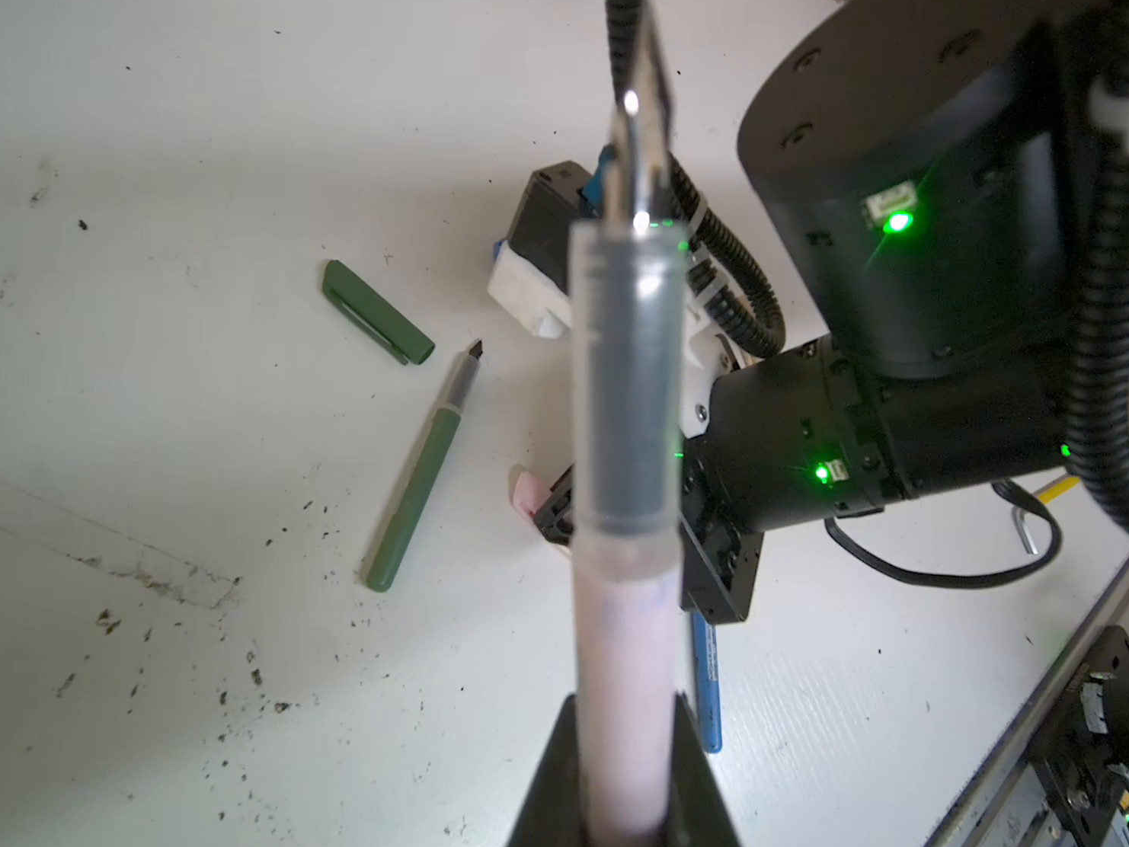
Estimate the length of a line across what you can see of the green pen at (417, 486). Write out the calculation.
Real span: about 12.1 cm
Opposite edges: (374, 589), (480, 340)
Span in the image = sqrt((480 - 374)^2 + (589 - 340)^2) = 271 px
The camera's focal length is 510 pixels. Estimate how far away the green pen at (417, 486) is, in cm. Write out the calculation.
Depth = focal length * real span / span in the image = 510 * 12.1 / 271 = 22.8 cm
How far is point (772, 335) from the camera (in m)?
0.182
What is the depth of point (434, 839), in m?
0.196
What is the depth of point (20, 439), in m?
0.179
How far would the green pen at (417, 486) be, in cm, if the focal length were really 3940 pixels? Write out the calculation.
Depth = focal length * real span / span in the image = 3940 * 12.1 / 271 = 175.9 cm
